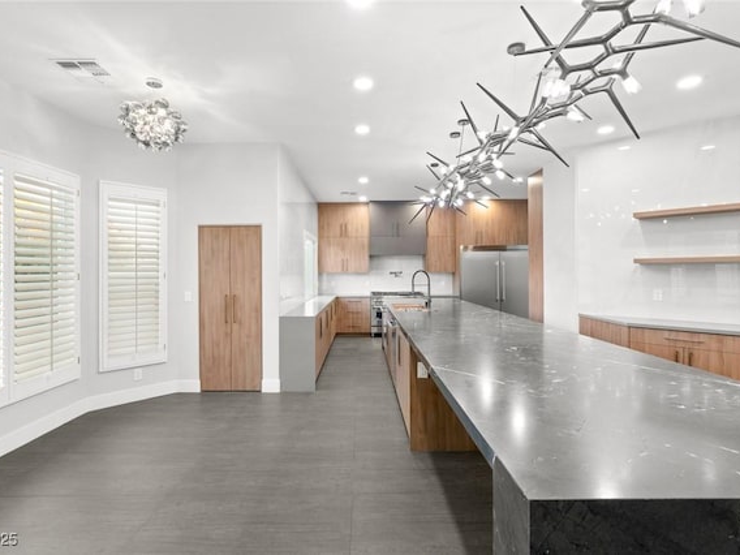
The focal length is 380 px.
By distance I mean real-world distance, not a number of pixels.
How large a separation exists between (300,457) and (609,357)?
6.91ft

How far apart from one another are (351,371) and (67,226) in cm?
358

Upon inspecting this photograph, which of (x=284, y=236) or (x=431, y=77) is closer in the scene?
(x=431, y=77)

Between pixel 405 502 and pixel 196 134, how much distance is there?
13.2 feet

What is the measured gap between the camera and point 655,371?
1614 mm

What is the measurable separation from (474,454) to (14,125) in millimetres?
4431

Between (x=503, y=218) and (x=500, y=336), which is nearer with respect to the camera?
(x=500, y=336)

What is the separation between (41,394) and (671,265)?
21.0 feet

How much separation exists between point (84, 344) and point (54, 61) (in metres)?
2.54

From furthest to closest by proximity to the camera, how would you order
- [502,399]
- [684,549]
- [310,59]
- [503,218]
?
[503,218] → [310,59] → [502,399] → [684,549]

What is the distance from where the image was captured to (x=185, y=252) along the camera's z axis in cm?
440

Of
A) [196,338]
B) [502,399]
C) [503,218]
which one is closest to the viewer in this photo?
[502,399]

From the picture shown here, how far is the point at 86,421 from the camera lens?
351 cm

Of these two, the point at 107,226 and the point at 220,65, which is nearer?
the point at 220,65

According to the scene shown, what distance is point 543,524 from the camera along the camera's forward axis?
0.69 meters

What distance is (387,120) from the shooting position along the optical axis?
385 cm

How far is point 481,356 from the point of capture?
190 cm

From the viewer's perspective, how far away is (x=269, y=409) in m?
3.78

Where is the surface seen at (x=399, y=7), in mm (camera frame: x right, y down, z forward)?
(168, -1576, 2224)

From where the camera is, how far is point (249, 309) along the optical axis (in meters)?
4.41

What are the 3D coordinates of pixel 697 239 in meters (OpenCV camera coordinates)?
(3.53, -0.41, 4.20)

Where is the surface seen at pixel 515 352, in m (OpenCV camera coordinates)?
(0.75, 0.39, 1.99)

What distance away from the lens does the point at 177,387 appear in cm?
438
